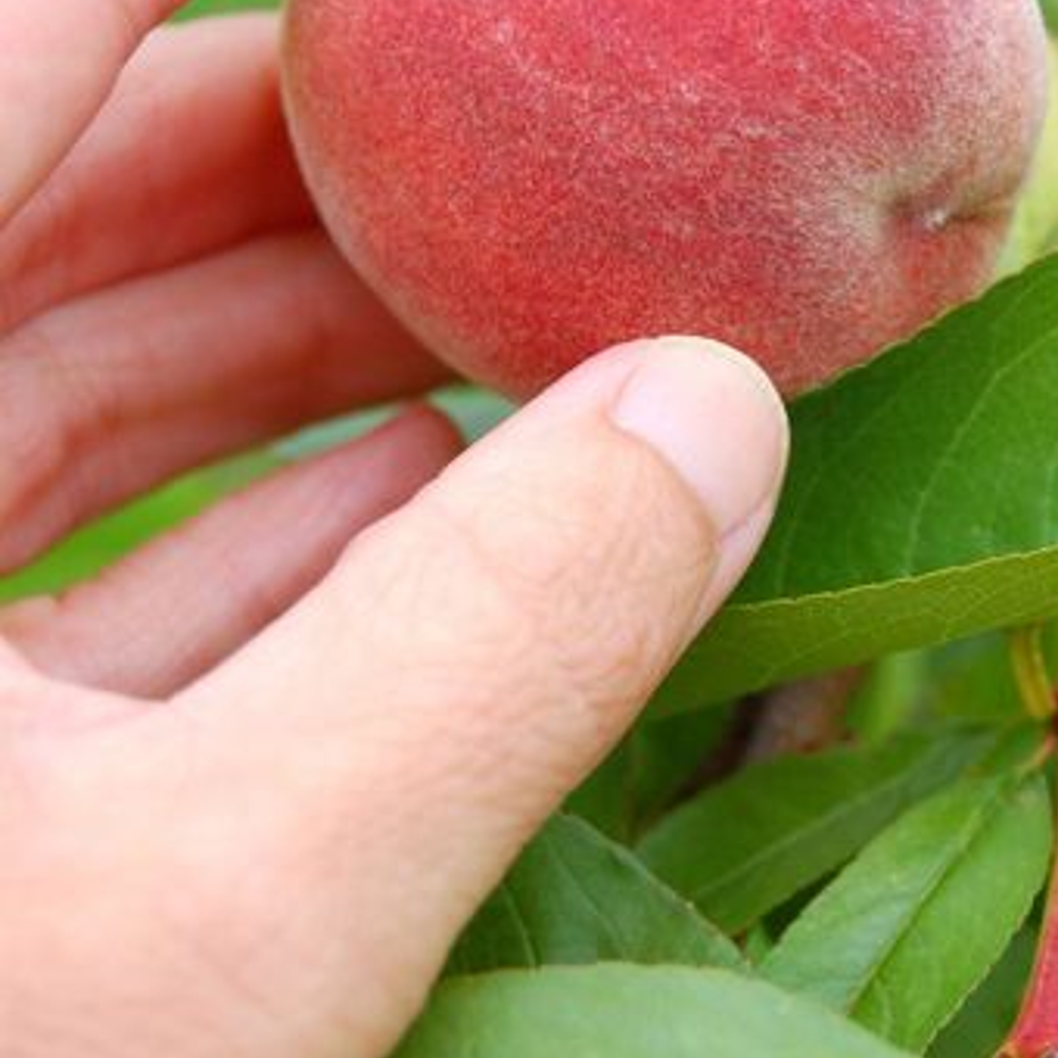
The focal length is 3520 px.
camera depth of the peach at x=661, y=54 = 0.299m
